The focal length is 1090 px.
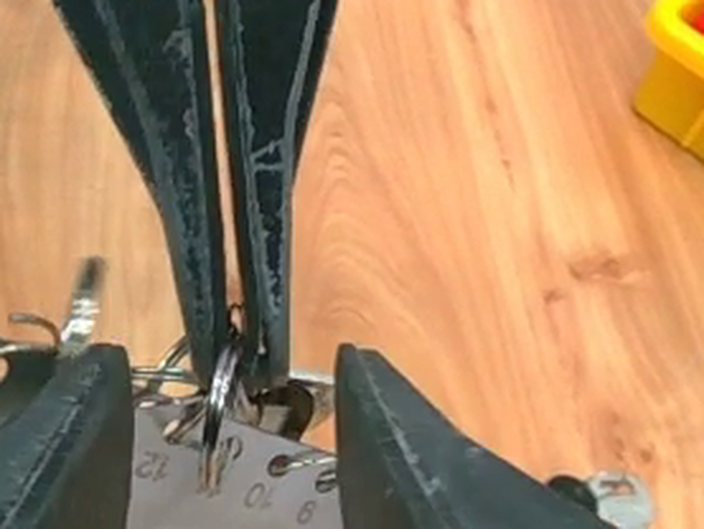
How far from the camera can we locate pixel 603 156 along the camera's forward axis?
54.3 centimetres

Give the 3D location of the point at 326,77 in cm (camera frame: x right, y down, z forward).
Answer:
(-1.3, -9.1, 53.3)

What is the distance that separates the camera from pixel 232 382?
156mm

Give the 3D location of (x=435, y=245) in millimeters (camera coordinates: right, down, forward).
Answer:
(35, -9, 484)

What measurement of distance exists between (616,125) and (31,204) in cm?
29.2

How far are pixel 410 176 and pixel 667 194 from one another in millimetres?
127

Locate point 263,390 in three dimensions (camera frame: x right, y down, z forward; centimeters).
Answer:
(-1.3, 1.8, 16.1)

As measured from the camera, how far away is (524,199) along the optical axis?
0.513 metres

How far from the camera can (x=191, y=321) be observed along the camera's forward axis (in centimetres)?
15.2

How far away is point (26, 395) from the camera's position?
0.140m

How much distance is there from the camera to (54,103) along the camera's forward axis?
1.578 ft

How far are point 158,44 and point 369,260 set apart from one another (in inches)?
13.30

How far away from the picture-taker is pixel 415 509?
0.305 feet

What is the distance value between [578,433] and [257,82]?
0.332 m

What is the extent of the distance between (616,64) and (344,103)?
158 millimetres

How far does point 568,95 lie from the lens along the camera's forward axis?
1.848 ft

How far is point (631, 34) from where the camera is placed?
60.7 centimetres

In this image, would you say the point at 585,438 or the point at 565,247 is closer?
the point at 585,438

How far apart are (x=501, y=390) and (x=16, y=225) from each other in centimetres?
20.8
